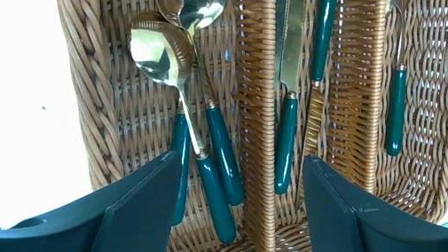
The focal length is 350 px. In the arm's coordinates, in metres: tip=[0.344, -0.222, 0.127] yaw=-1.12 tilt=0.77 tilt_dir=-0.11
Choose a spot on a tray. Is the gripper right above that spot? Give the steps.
Tray: pixel (84, 13)
Where the gripper would land: (177, 114)
Gap right in the image ≈ -0.051 m
Gap up in the image ≈ 0.062 m
Image right, in the arm's axes = (cos(yaw), sin(yaw)) = (cos(-1.12), sin(-1.12)) = (0.436, -0.900)
Image up, in the arm's axes = (-sin(yaw), cos(yaw)) = (0.900, 0.436)
Move = gap right × image right + gap up × image up = -0.051 × (0.436, -0.900) + 0.062 × (0.900, 0.436) = (0.034, 0.073) m
Target = tip + move = (0.344, -0.222) + (0.034, 0.073) = (0.378, -0.149) m
Length of the move = √(0.034² + 0.073²) = 0.081 m
Lined up (within 0.02 m)? 0.081 ≥ 0.02, so no
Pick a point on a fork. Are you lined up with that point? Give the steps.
Fork: pixel (396, 96)
Where the gripper would land: (177, 114)
Gap right in the image ≈ 0.201 m
Gap up in the image ≈ -0.002 m
Image right, in the arm's axes = (cos(yaw), sin(yaw)) = (cos(-1.12), sin(-1.12)) = (0.436, -0.900)
Image up, in the arm's axes = (-sin(yaw), cos(yaw)) = (0.900, 0.436)
Move = gap right × image right + gap up × image up = 0.201 × (0.436, -0.900) + (-0.002) × (0.900, 0.436) = (0.086, -0.182) m
Target = tip + move = (0.344, -0.222) + (0.086, -0.182) = (0.430, -0.404) m
Length of the move = √(0.086² + (-0.182)²) = 0.201 m
Lined up (within 0.02 m)? 0.201 ≥ 0.02, so no
